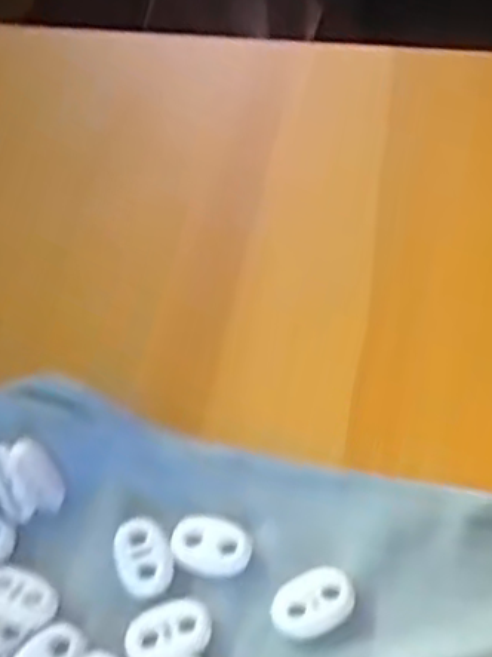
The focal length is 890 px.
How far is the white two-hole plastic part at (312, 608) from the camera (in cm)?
23.6
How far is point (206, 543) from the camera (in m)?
0.246
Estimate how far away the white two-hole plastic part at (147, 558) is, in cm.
24.6
